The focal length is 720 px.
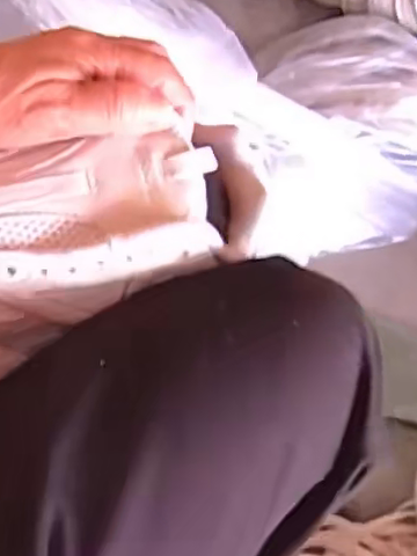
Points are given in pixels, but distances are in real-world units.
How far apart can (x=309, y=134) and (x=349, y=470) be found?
345 millimetres

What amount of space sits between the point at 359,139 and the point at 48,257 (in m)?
0.393

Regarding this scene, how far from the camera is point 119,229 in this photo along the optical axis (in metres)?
0.299

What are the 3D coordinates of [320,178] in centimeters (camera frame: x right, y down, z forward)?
(9.8, -8.8, 62.8)

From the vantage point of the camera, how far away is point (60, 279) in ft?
0.985

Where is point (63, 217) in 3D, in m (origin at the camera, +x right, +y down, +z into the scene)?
(-0.061, -0.026, 0.302)

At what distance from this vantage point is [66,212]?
0.991ft

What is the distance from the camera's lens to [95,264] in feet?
0.978

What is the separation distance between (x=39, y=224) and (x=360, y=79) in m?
0.425

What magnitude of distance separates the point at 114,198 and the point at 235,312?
2.79 inches

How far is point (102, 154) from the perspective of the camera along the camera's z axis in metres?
0.317

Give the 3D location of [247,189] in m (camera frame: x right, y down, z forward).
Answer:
(0.020, -0.045, 0.364)

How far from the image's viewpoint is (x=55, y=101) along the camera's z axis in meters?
0.304

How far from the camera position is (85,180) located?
30.9cm

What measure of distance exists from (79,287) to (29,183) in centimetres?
4.9

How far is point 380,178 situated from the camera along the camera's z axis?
64.7 cm

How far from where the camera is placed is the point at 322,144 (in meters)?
0.609
